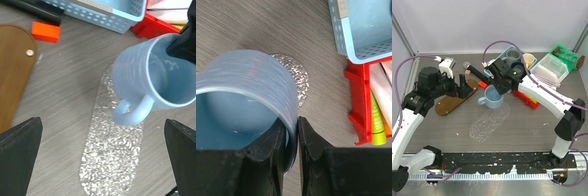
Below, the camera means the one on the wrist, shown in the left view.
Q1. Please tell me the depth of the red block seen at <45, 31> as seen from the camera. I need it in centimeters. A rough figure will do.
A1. Roughly 41 cm.

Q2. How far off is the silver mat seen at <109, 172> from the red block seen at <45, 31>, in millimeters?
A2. Roughly 304 mm.

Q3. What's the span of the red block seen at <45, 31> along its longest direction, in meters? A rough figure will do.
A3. Roughly 0.05 m.

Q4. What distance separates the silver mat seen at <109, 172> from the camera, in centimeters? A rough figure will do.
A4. Roughly 42 cm.

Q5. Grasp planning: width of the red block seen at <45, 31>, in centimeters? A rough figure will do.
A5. Roughly 4 cm.

